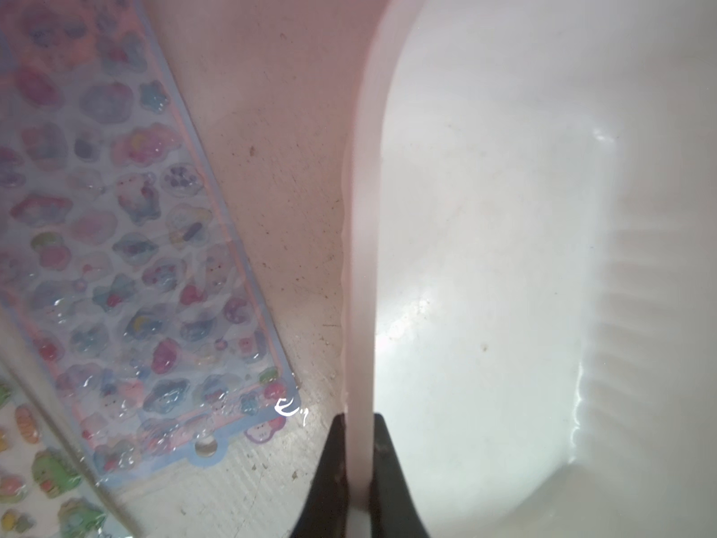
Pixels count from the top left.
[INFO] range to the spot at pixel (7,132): 10.7 cm
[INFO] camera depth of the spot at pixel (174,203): 12.1 cm
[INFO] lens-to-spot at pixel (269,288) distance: 13.4 cm
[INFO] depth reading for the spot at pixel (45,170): 11.1 cm
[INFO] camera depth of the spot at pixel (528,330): 15.4 cm
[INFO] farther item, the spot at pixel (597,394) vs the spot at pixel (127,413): The spot at pixel (597,394)
